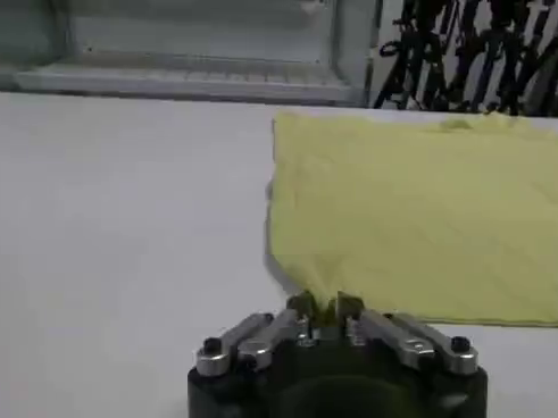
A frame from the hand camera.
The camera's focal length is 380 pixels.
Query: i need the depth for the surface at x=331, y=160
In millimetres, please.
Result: 433
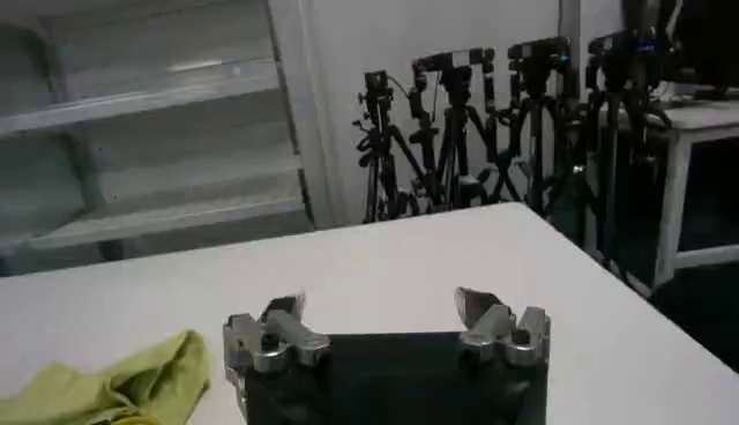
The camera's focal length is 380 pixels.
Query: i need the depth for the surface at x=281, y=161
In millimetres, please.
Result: 1525
